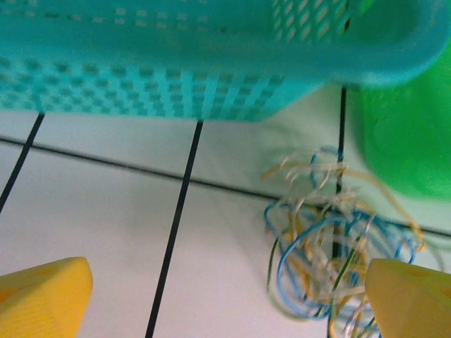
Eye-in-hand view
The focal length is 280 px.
I'm teleoperating. How do I nudge the gripper in its own frame to get to the light blue basket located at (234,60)? I need it in cm. Round it. Say it as you would aloud. Zero centimetres right / seven centimetres up / two centimetres forward
